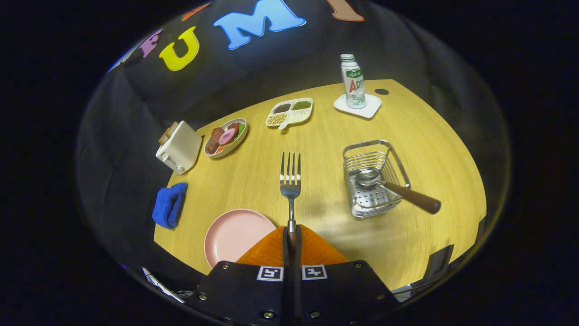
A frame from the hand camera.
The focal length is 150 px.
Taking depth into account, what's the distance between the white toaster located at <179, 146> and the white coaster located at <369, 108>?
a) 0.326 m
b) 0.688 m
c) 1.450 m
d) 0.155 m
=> b
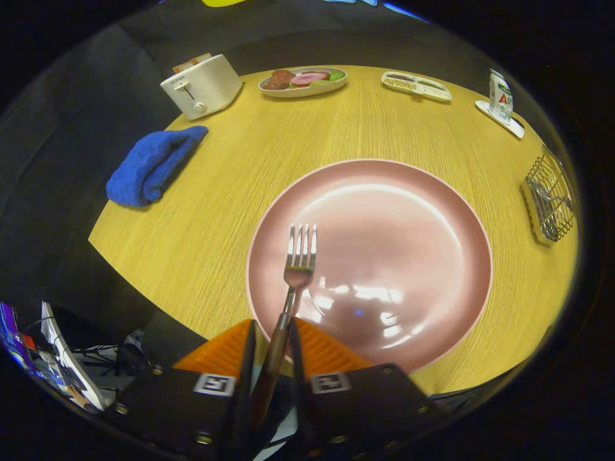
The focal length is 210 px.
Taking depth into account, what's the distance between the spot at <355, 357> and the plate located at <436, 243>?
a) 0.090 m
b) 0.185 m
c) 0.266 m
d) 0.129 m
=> d
